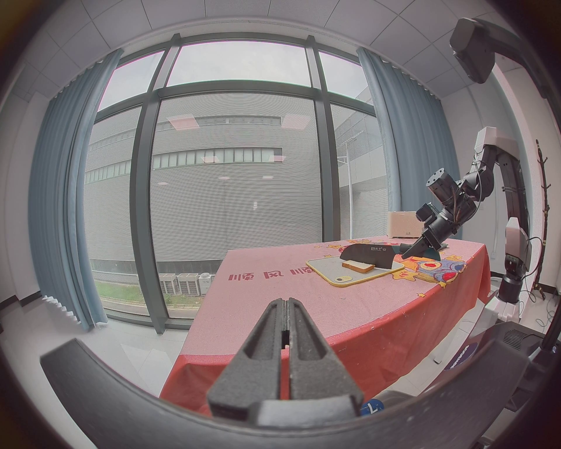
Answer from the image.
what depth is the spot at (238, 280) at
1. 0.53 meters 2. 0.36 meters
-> 2. 0.36 meters
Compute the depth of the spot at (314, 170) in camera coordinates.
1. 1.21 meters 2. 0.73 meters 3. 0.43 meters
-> 1. 1.21 meters
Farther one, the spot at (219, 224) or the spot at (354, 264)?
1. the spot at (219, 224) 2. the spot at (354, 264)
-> 1. the spot at (219, 224)
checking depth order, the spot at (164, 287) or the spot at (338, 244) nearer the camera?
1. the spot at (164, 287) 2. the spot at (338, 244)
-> 2. the spot at (338, 244)
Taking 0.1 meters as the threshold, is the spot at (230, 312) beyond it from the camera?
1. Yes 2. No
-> 1. Yes
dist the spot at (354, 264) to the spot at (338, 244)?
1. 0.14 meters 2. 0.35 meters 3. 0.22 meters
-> 2. 0.35 meters
